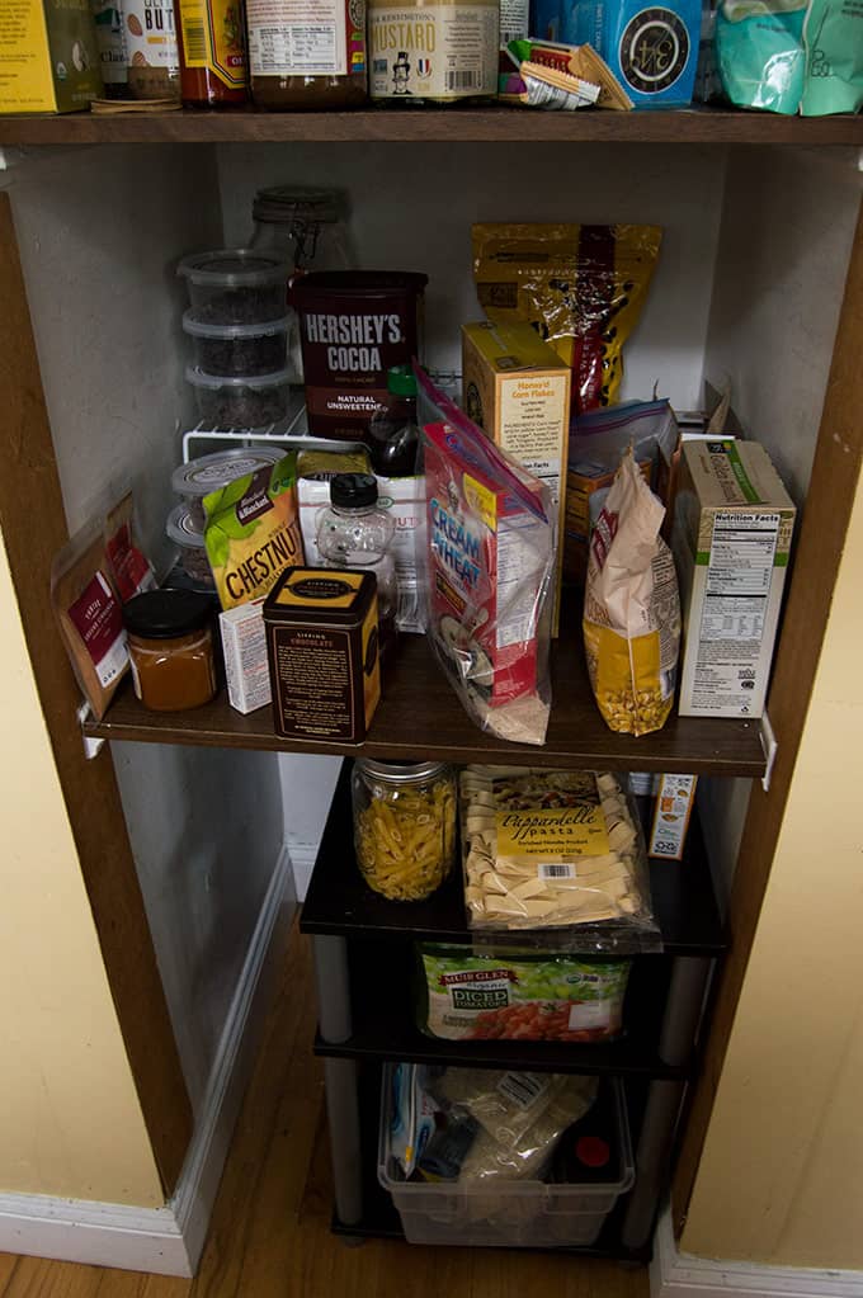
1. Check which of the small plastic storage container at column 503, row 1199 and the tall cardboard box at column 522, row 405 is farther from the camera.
The small plastic storage container, it's more distant.
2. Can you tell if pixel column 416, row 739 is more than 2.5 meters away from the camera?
no
